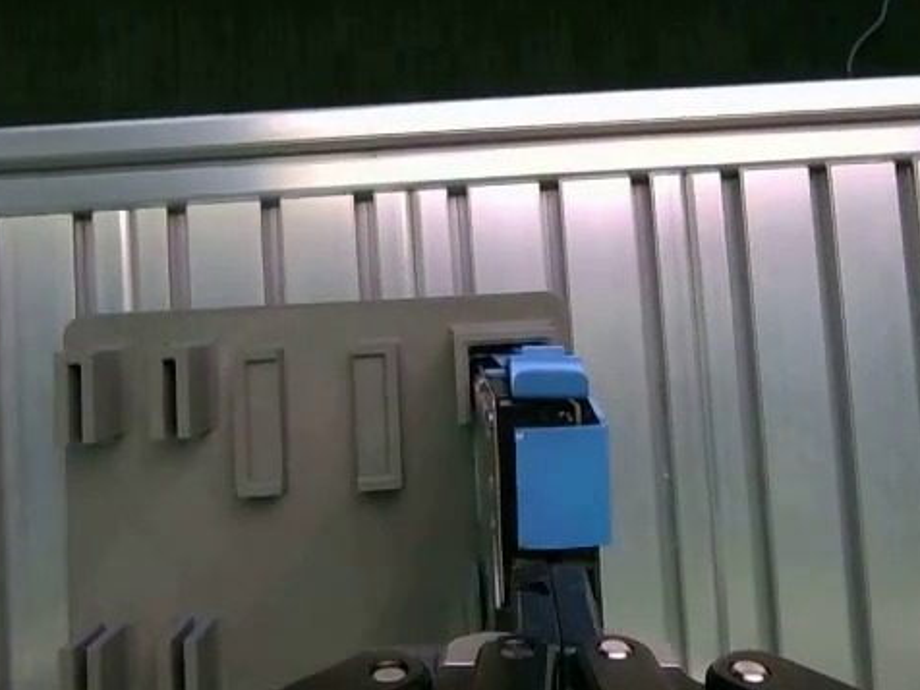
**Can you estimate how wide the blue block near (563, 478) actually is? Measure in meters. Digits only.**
0.020

